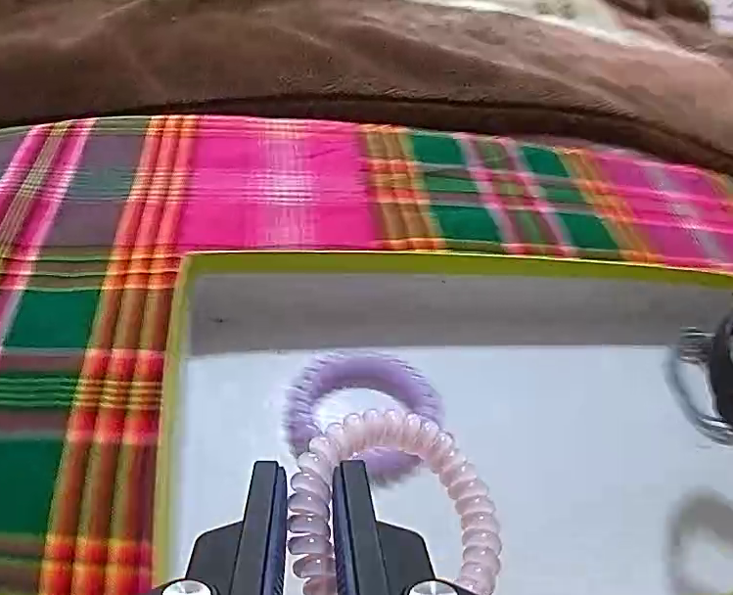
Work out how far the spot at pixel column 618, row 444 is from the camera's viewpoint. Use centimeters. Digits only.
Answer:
22.3
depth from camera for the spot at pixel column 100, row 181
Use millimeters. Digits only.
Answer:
294
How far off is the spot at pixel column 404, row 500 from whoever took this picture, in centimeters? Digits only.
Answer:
19.2
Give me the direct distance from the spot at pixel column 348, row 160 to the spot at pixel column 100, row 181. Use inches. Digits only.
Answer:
5.5
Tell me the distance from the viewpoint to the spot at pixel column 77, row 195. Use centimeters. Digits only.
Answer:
28.3
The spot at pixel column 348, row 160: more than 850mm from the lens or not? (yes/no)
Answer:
No
